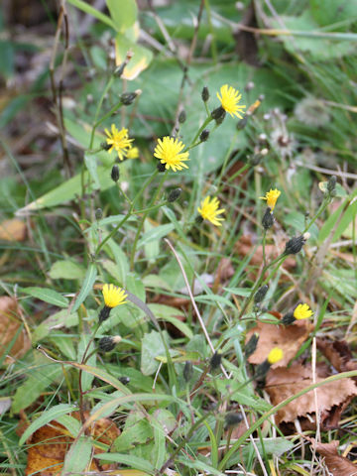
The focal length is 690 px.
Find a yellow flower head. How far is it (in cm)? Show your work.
Location: (171, 153)
Opposite edges: (159, 139), (185, 168)
Size in the image = sqrt((185 - 159)^2 + (168 - 139)^2) = 39 px
Physical size ≈ 2.5 cm
Distance = focal length * physical size / size in the image = 690 * 2.5 / 39 = 44.2 cm
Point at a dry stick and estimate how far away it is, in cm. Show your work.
Location: (194, 303)
Opposite edges: (167, 238), (226, 378)
Size in the image = sqrt((226 - 167)^2 + (378 - 238)^2) = 152 px
Physical size ≈ 10.3 cm
Distance = focal length * physical size / size in the image = 690 * 10.3 / 152 = 46.8 cm
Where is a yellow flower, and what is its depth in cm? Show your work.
Location: (118, 141)
Opposite edges: (111, 126), (125, 155)
Size in the image = sqrt((125 - 111)^2 + (155 - 126)^2) = 32 px
Physical size ≈ 2.3 cm
Distance = focal length * physical size / size in the image = 690 * 2.3 / 32 = 49.6 cm
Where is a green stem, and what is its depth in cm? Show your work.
Location: (144, 219)
Opposite edges: (130, 268), (167, 170)
Size in the image = sqrt((167 - 130)^2 + (268 - 170)^2) = 105 px
Physical size ≈ 7.3 cm
Distance = focal length * physical size / size in the image = 690 * 7.3 / 105 = 48.0 cm
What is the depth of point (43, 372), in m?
0.48
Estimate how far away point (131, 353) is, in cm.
49.6
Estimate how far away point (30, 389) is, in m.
0.47
